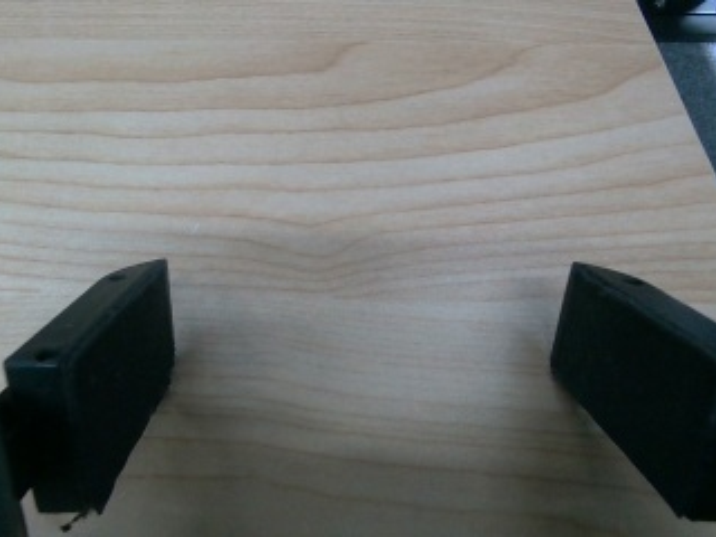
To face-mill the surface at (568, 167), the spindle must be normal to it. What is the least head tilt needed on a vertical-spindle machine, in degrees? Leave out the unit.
0
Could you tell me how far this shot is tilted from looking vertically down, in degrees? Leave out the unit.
27
